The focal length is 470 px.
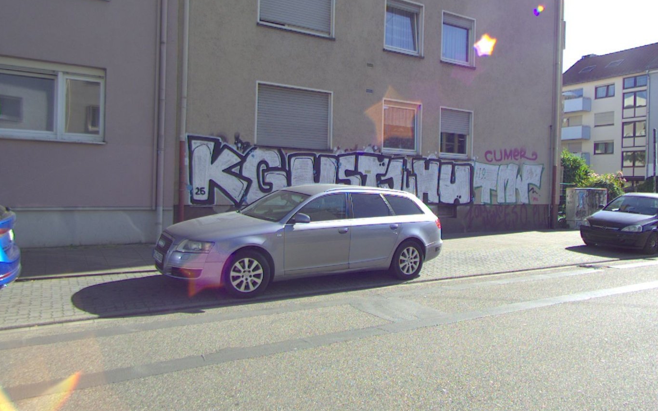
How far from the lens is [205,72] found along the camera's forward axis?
1034 centimetres

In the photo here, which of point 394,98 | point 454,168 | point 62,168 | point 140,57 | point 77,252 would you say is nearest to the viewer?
point 77,252

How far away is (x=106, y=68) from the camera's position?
9.23 meters

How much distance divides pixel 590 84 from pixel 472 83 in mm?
41807

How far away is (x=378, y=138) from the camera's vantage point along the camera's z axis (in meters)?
12.9

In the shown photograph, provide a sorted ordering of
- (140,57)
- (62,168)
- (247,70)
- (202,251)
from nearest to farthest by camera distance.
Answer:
1. (202,251)
2. (62,168)
3. (140,57)
4. (247,70)

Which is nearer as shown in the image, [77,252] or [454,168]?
[77,252]

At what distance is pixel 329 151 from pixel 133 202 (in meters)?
4.86

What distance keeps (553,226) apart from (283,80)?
10657 mm

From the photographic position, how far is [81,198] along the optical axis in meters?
9.16

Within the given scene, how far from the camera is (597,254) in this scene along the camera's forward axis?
35.5 feet

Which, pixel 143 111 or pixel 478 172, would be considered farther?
pixel 478 172

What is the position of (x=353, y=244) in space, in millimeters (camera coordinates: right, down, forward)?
(376, 563, 7258)

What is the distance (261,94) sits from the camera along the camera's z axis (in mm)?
11124

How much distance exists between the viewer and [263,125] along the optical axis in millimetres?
11248

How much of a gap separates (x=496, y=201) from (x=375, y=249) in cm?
931

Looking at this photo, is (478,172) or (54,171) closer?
(54,171)

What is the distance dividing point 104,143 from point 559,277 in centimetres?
873

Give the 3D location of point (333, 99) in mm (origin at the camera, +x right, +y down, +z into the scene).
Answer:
(115, -2634, 12107)

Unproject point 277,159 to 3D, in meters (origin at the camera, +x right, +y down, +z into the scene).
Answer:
(-1.24, -1.06, 11.31)

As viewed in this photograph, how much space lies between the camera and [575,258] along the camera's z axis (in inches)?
403

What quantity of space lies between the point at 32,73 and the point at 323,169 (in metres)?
6.55

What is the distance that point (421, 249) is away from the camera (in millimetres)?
8096
